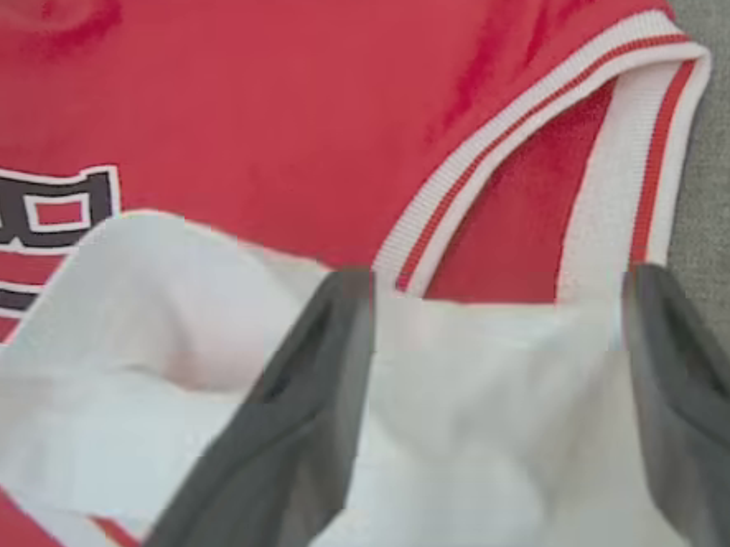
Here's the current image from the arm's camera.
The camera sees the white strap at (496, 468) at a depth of 0.124 m.
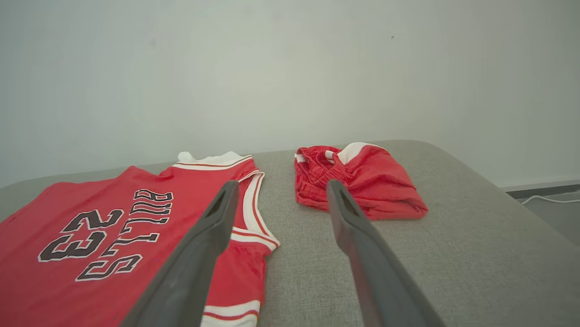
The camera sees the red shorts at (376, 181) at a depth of 0.293 m.
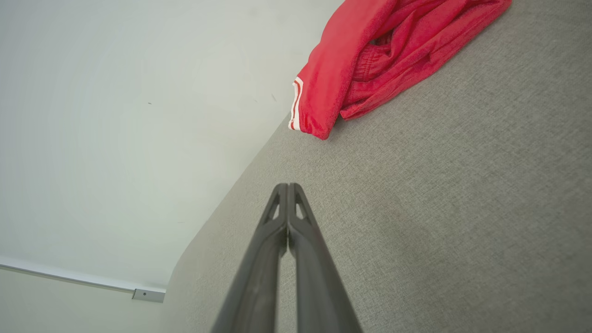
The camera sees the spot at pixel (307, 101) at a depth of 0.250 m.
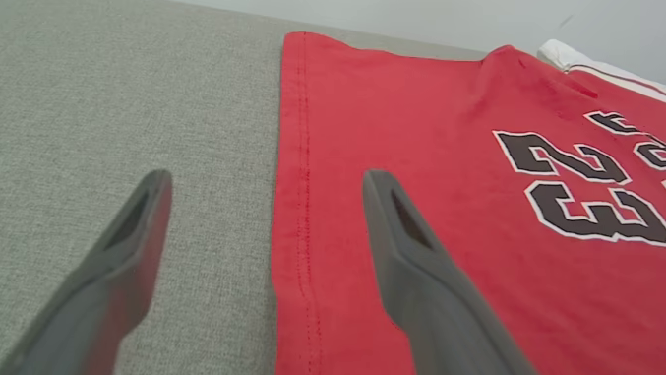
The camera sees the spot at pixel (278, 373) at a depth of 0.171 m.
